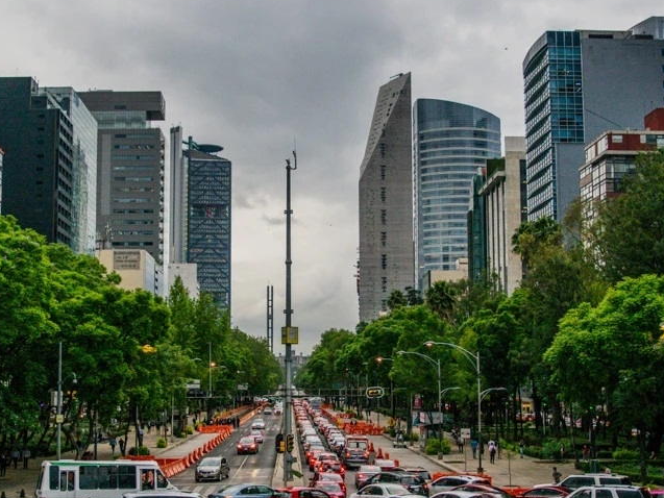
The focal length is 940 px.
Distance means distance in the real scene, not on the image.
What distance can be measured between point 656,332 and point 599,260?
95.4 feet

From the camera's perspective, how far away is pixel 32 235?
52.7 meters

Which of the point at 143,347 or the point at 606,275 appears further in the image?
the point at 606,275

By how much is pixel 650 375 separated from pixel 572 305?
19900mm

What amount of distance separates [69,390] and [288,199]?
65.1 feet

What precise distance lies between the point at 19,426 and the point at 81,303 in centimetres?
898

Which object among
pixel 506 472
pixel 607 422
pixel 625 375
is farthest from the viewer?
pixel 607 422

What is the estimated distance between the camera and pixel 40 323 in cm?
4977

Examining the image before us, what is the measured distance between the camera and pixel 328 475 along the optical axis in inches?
1880

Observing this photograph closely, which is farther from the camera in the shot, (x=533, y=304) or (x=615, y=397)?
(x=533, y=304)

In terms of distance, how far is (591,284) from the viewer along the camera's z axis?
72.0 meters

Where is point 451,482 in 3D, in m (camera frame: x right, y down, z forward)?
(5.75, 11.27, 45.50)

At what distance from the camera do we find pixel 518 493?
43.1 metres

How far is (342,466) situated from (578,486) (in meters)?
23.9

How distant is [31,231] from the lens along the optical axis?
54303 millimetres

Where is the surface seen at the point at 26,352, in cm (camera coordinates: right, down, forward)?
(-1808, 614, 5484)

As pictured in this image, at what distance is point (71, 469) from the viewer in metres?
39.0

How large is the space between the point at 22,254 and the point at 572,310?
34.5 meters

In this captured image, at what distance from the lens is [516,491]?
4453 cm

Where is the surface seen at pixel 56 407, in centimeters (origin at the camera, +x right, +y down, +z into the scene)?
(-1687, 975, 5681)

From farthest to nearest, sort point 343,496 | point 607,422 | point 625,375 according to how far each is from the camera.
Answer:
point 607,422
point 625,375
point 343,496

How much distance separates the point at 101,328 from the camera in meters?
57.1

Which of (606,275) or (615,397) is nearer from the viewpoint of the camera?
(615,397)
